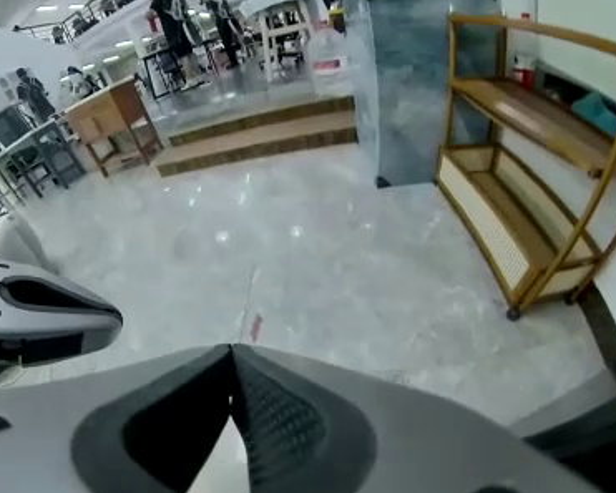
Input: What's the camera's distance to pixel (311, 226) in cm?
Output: Pixel (311, 226) has a depth from the camera of 107.0 centimeters.
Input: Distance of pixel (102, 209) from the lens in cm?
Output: The camera sees pixel (102, 209) at a depth of 149.3 centimeters.
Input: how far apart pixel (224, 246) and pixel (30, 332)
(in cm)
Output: The Euclidean distance from pixel (224, 246) to pixel (30, 332) measures 97.8 centimeters.
